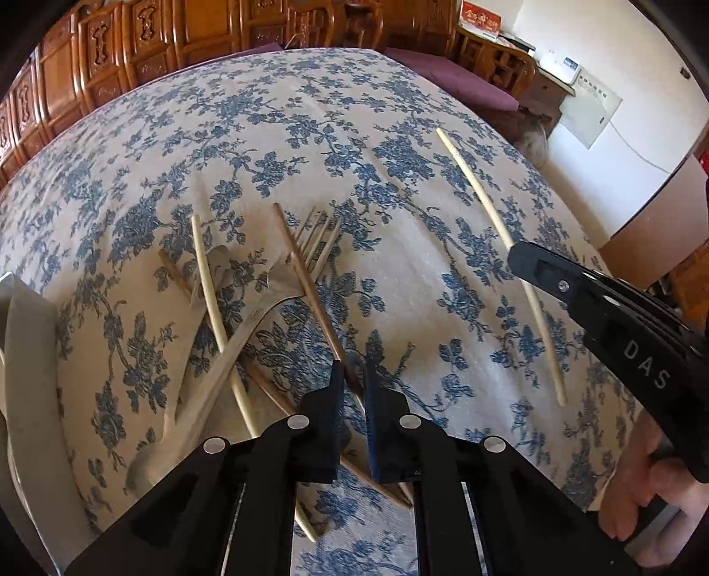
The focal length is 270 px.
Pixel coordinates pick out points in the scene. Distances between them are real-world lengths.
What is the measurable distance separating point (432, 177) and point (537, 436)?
0.21m

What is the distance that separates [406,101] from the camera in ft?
0.93

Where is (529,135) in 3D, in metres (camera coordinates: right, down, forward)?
(0.964, -0.914, 1.061)

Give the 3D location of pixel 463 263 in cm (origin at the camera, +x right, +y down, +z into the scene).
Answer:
(7.4, -2.6, 17.3)

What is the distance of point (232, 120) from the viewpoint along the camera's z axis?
0.715ft

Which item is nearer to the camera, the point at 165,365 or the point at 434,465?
the point at 434,465

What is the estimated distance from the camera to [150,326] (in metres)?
0.13

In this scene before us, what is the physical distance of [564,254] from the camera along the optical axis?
7.89 inches

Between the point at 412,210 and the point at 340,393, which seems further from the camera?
the point at 412,210

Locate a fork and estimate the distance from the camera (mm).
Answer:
[266, 305], 142 mm

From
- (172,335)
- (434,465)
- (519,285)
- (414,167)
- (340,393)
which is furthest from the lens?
(414,167)

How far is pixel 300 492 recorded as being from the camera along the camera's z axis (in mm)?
104

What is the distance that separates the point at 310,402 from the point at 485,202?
0.21m

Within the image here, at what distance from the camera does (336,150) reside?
20.8 cm

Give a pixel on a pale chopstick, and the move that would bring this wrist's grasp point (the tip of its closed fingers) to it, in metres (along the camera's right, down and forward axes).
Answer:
[212, 305], offset (-0.073, -0.032, -0.002)

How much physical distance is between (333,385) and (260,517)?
2.46 inches

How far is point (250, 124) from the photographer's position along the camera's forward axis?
0.713 feet

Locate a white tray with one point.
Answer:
(26, 354)

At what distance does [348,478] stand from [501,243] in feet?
0.63

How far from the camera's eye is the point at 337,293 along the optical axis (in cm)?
15.1
